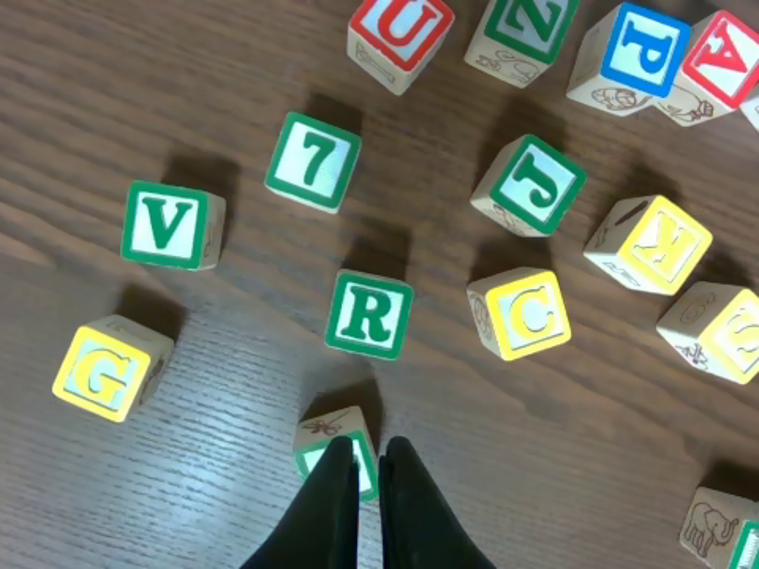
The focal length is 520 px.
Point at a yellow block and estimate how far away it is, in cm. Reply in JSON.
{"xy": [530, 324], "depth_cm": 20.2}
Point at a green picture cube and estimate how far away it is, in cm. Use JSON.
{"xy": [173, 231], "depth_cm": 19.2}
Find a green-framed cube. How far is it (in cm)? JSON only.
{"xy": [313, 165], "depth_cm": 19.3}
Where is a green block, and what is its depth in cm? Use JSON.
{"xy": [527, 29], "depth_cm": 19.3}
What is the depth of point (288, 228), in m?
0.224
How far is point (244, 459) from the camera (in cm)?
23.2
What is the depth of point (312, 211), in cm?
22.4
